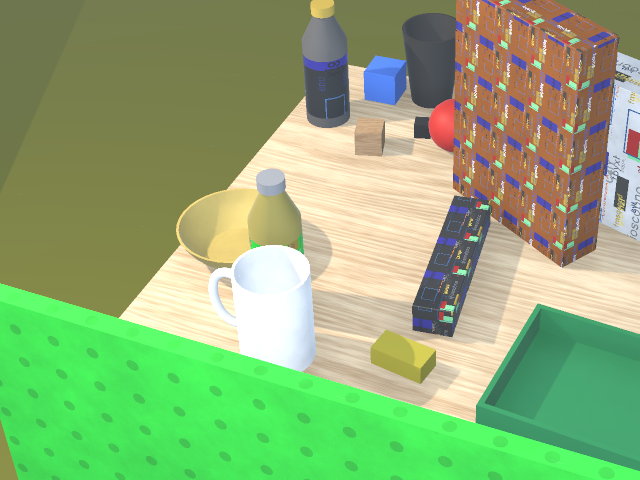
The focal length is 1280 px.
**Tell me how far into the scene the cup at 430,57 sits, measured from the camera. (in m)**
1.7

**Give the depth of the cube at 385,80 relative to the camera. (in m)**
1.7

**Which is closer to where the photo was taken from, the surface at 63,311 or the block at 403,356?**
surface at 63,311

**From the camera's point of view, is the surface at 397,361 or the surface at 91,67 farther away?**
surface at 91,67

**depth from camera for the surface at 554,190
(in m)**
1.4

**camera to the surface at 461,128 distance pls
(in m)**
1.5

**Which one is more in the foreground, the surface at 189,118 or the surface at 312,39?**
surface at 312,39

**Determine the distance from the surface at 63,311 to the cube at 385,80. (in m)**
0.7

